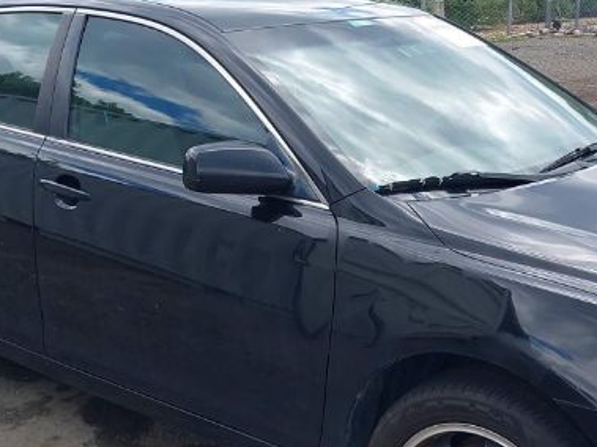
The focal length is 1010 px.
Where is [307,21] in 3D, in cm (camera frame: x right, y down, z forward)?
(4, -72, 364)

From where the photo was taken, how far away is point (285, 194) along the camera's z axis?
2.98 metres

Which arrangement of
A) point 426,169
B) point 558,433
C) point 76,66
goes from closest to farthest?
1. point 558,433
2. point 426,169
3. point 76,66

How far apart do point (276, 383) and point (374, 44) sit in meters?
1.32

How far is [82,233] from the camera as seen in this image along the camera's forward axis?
3519 millimetres

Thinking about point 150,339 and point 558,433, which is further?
point 150,339

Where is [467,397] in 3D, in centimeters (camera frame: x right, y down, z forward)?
(44, 46, 264)

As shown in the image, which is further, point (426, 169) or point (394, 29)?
point (394, 29)

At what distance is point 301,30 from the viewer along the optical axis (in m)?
3.55

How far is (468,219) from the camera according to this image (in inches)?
111

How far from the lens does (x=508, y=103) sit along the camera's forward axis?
371 centimetres

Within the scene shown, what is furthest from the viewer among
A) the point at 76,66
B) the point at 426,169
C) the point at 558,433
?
the point at 76,66

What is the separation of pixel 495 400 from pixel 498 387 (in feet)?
0.14

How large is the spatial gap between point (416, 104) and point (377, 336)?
3.18 feet

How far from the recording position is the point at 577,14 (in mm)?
20684

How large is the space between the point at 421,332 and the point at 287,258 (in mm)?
495

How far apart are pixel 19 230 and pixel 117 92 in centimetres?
65

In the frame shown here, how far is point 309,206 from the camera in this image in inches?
117

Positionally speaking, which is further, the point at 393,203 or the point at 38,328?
the point at 38,328

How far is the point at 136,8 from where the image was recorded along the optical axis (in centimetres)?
362

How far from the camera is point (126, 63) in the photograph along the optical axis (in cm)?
357

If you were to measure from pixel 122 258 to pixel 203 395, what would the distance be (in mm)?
536

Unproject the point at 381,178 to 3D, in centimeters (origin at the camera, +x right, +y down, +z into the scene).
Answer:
(25, -13, 300)
